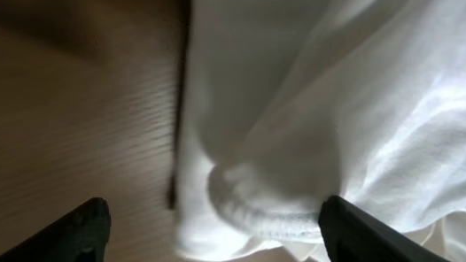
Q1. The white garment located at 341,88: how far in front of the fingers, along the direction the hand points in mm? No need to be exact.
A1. 32 millimeters.

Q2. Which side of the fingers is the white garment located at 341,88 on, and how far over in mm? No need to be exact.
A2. Right 49 millimeters.

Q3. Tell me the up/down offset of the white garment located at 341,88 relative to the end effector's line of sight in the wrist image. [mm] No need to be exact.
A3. Up 31 millimeters.

